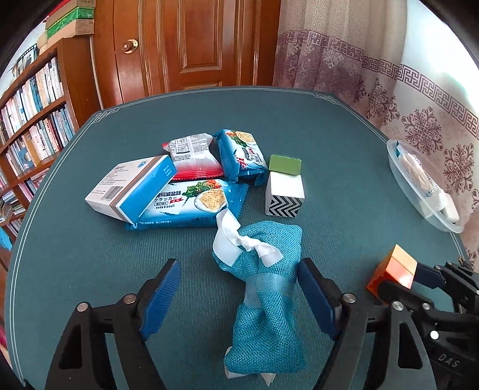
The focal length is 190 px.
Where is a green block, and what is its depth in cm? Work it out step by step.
Position in the image: (283, 164)
Edges: (269, 161), (300, 167)
Size in pixels = √((300 − 269)² + (167 − 161)²) = 32 px
Actual size ≈ 2.9 cm
Distance = focal length × actual size ÷ size in pixels = 190 × 2.9 ÷ 32 = 17.2 cm
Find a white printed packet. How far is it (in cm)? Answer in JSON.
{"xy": [193, 160], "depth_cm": 18.4}
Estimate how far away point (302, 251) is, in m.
0.151
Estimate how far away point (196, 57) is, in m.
0.581
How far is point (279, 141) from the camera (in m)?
0.255
